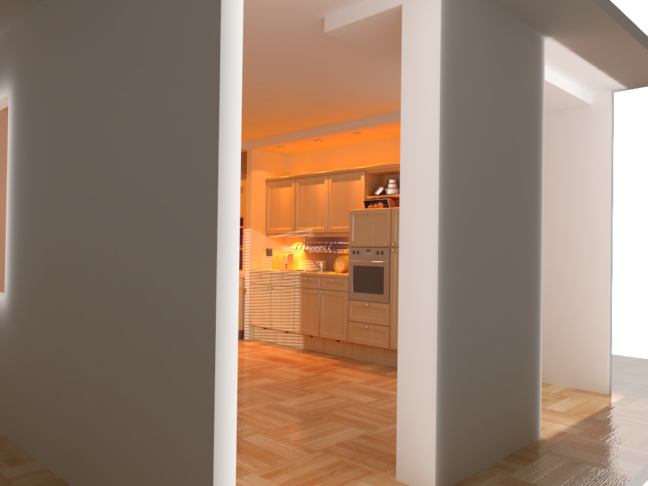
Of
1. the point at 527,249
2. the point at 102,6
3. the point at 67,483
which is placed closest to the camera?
the point at 102,6

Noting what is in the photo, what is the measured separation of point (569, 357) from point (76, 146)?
4.51m

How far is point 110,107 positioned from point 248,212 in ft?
16.4

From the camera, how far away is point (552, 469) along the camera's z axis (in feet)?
10.6

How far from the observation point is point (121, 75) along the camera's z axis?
2591 mm

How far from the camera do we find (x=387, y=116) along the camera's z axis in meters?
6.00

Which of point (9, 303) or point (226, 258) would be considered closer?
point (226, 258)

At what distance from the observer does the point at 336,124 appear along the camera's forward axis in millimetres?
6524

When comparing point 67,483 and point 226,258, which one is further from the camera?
point 67,483

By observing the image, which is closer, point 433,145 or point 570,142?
point 433,145

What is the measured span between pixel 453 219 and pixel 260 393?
2620 mm

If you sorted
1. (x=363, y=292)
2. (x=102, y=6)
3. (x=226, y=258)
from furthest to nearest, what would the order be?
(x=363, y=292) > (x=102, y=6) > (x=226, y=258)

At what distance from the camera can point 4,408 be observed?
3708 mm

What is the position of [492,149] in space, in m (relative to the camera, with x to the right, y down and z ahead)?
(0.99, -0.55, 3.29)

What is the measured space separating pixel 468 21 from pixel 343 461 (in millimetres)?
2609

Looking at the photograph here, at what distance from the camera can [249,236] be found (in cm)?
764

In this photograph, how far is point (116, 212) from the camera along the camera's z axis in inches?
102

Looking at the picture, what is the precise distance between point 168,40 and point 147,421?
1.59m

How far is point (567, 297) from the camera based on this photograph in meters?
5.23

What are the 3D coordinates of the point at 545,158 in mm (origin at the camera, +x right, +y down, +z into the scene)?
(2131, -812, 5393)

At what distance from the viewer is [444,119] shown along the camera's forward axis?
2.93m

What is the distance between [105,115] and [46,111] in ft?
2.63

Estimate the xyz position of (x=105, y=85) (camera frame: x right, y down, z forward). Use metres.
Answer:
(-1.05, -0.76, 2.70)
